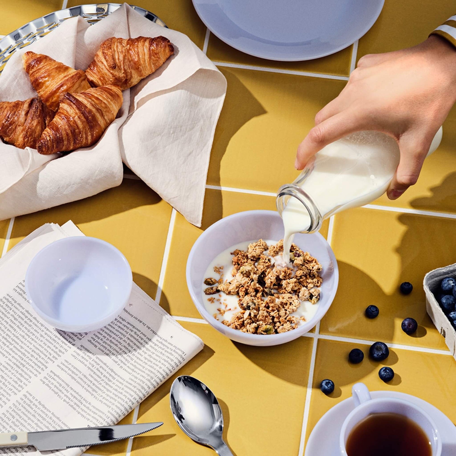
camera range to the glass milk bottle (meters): 0.753
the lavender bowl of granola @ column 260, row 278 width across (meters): 0.147
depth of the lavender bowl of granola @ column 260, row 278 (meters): 0.840
